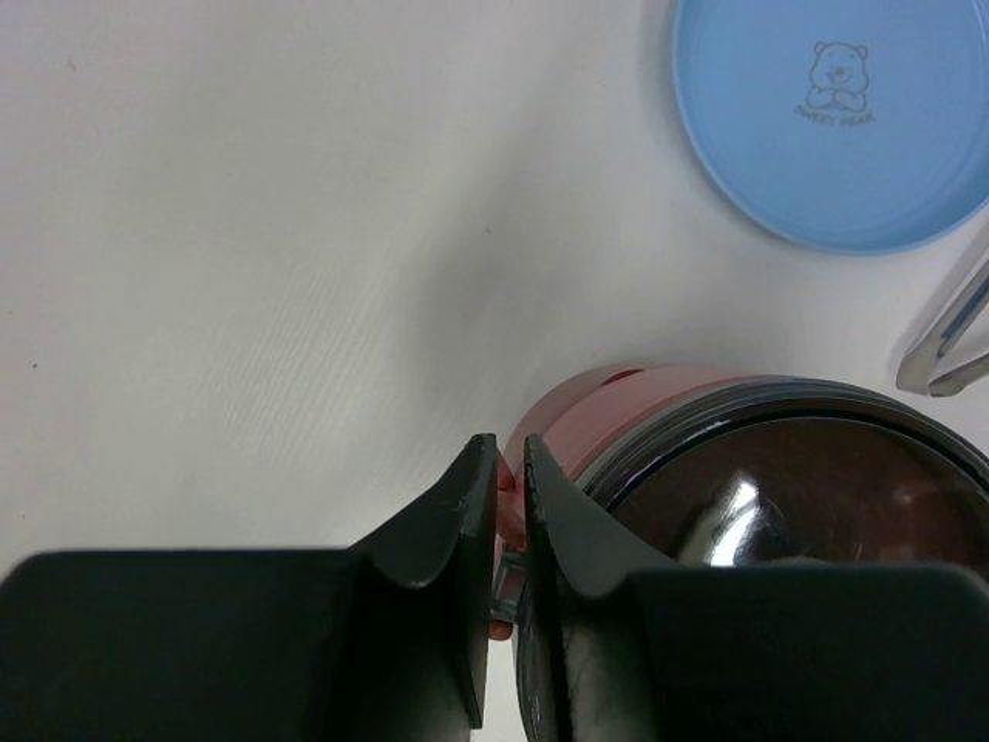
Question: Give the horizontal offset in the image from the fingertips to the light-blue plate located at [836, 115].
a. 0.177 metres right
b. 0.177 metres left
Answer: a. 0.177 metres right

Question: Would the hand remain short of the light-blue plate following a 0.12 metres forward move along its axis?
a. No
b. Yes
Answer: b. Yes

